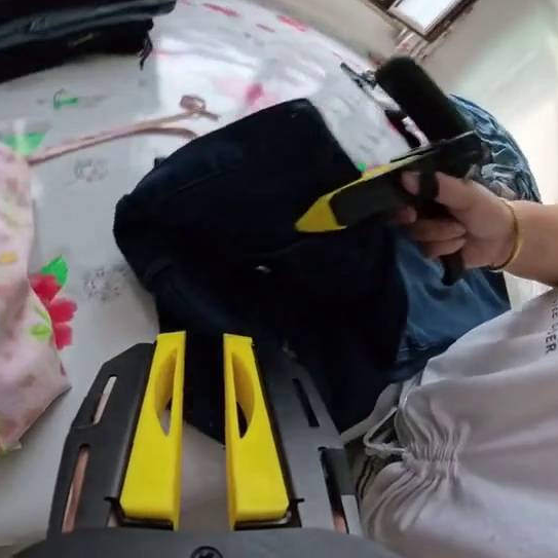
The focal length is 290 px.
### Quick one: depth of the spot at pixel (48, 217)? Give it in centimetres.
26.2 centimetres

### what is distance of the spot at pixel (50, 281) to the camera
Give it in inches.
9.2 inches

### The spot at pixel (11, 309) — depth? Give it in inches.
5.8 inches

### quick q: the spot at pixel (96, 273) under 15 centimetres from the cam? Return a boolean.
false

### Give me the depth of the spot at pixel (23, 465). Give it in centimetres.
13.9 centimetres

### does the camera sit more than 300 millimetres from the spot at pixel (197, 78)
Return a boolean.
true

